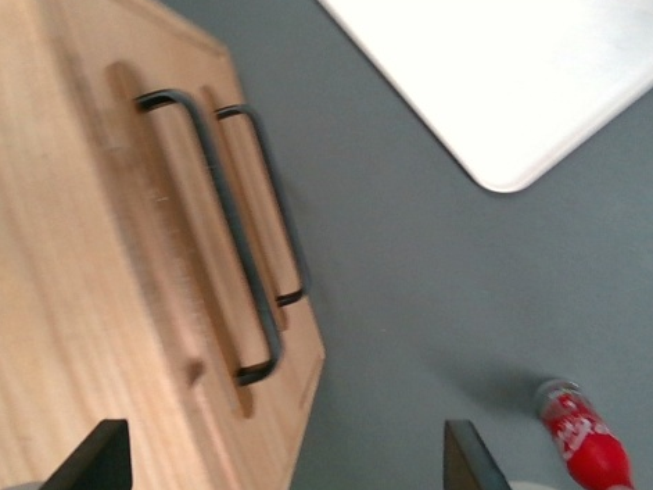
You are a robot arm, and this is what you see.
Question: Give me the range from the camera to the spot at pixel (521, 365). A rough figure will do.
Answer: 579 millimetres

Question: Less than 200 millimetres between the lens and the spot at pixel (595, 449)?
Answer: no

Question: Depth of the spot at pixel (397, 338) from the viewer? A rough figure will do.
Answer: 588 millimetres

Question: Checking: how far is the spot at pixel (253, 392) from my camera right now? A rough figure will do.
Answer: 325 millimetres

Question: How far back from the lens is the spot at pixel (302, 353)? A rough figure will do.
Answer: 492 millimetres

